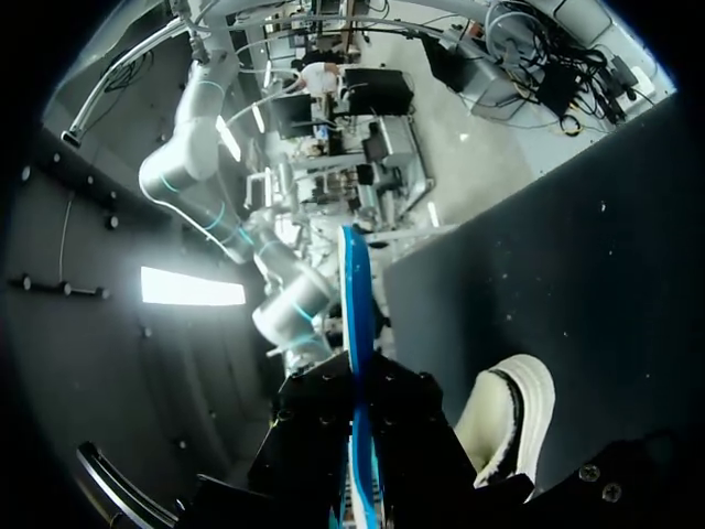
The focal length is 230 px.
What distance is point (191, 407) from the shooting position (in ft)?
6.559

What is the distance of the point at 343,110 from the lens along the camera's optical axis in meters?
1.735

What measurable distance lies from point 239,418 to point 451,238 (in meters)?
4.339

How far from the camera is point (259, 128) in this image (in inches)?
174.16

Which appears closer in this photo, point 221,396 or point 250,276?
point 221,396

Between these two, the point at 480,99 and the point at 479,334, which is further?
the point at 480,99

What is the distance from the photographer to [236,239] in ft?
1.847

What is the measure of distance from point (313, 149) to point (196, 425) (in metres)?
5.136

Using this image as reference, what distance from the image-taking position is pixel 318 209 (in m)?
3.697

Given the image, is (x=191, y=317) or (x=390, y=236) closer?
(x=390, y=236)

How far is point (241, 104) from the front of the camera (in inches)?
145.50

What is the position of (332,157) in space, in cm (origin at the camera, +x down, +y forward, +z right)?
(-103.7, 192.8, -24.8)

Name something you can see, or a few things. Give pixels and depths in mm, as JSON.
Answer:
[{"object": "insole", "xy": [355, 320], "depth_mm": 101}]

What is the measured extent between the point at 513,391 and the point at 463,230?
0.629 ft

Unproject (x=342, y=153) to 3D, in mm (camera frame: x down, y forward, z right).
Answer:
(-1084, 1954, -161)

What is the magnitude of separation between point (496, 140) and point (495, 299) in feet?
3.573

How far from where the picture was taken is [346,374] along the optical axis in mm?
89

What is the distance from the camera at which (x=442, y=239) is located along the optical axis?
0.323 metres
